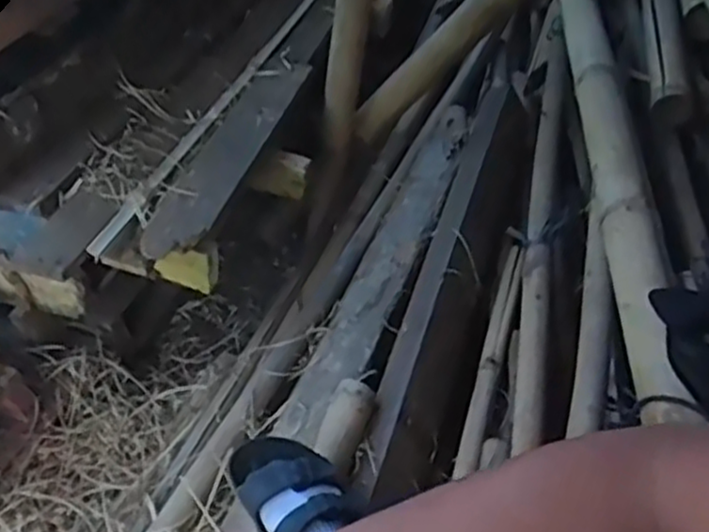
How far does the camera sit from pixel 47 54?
1.147 meters

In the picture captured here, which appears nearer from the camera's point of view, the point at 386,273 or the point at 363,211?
the point at 386,273

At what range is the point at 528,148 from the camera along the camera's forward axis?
1.306m

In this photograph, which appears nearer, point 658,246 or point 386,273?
point 658,246

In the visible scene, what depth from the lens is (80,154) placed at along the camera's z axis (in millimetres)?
1113

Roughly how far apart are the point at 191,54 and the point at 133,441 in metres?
0.675

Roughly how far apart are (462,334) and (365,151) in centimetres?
48.7

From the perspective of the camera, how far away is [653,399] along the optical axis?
0.842m

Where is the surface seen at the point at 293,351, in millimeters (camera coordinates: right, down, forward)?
(-90, 126, 1112)

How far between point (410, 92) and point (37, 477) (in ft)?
3.181

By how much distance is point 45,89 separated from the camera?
109.5 centimetres

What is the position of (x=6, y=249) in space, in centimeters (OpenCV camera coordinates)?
(-51.1, -2.4, 109.9)

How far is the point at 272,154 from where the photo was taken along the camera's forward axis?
3.953 feet

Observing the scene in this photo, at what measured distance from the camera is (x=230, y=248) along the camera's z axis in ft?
5.432

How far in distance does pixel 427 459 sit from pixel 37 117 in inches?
28.76

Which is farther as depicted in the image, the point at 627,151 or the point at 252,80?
the point at 252,80

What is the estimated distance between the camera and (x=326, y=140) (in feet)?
4.538

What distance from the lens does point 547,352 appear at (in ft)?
3.188

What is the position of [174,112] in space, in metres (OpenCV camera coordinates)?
(-0.289, -0.247, 1.203)

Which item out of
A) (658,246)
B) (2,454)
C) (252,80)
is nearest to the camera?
(658,246)

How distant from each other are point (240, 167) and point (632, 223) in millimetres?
554

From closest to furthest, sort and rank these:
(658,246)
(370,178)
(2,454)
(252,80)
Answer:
(658,246), (2,454), (252,80), (370,178)

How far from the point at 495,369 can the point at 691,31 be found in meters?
0.769
